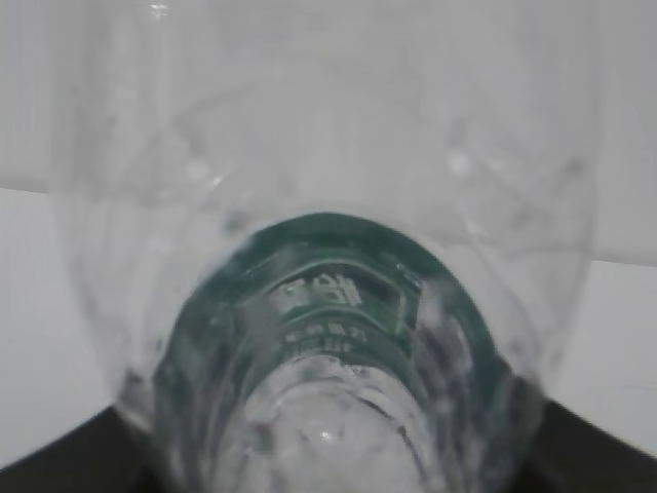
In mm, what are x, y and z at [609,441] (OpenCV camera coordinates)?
(38, 29, 70)

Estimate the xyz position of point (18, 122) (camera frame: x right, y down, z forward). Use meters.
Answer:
(-0.297, -0.101, 0.484)

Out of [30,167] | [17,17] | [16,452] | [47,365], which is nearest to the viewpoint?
[16,452]

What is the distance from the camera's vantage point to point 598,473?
0.061 meters

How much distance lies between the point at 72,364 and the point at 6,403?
0.040 m

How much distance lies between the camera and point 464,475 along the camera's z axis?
93mm

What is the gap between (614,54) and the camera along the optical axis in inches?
16.54

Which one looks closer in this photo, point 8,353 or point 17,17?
point 8,353

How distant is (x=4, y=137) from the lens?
492 mm

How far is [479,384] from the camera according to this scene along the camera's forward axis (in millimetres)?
86

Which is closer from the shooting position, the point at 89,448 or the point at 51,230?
the point at 89,448

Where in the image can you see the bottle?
[329, 175]

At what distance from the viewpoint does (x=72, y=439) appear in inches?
2.82

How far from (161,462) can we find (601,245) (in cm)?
53.4

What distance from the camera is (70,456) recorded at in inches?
2.63

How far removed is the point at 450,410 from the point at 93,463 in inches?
2.59

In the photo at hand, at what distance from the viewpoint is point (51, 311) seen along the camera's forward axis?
357 mm

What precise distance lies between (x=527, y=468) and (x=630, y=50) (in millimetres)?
454
